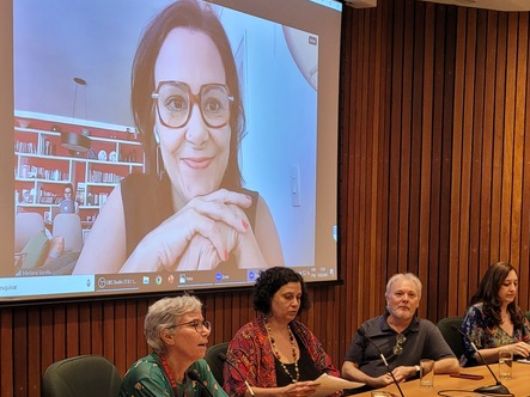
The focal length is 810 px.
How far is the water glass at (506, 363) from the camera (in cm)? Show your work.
Opposite edges: (505, 350), (505, 379)
Actual size parallel to the image plane ~ 14.1 cm
Size in pixels = 379 - 350 = 29 px
Depth = focal length * actual size / size in pixels = 810 * 14.1 / 29 = 393.8 cm
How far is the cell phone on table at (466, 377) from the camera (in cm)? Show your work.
Opposite edges: (449, 374), (484, 378)
Actual size parallel to the image plane ~ 17.9 cm
Size in pixels = sqrt((484 - 449)**2 + (378 - 374)**2) = 35 px
Depth = focal length * actual size / size in pixels = 810 * 17.9 / 35 = 414.3 cm
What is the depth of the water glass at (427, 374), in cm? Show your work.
Opposite edges: (426, 360), (426, 387)
Actual size parallel to the image plane ~ 12.5 cm
Size in pixels = 387 - 360 = 27 px
Depth = focal length * actual size / size in pixels = 810 * 12.5 / 27 = 375.0 cm
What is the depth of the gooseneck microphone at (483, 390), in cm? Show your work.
Opposite edges: (456, 329), (508, 396)
Actual size parallel to the image plane ~ 39.2 cm
Size in pixels = sqrt((508 - 456)**2 + (396 - 329)**2) = 85 px
Depth = focal length * actual size / size in pixels = 810 * 39.2 / 85 = 373.6 cm
